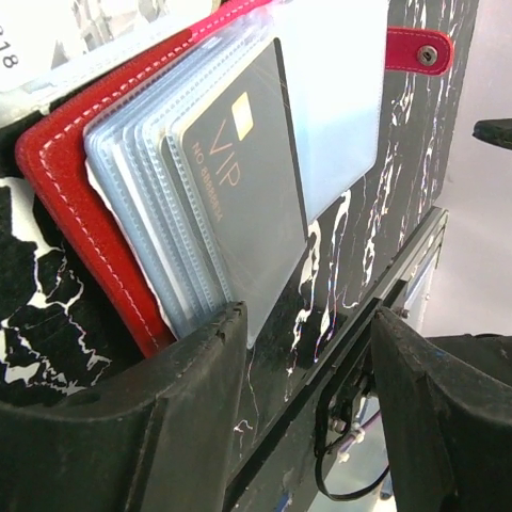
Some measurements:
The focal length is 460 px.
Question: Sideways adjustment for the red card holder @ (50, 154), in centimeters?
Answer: left 4.8

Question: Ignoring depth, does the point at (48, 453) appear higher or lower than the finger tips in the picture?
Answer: lower

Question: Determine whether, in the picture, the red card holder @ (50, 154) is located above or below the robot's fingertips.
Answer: above

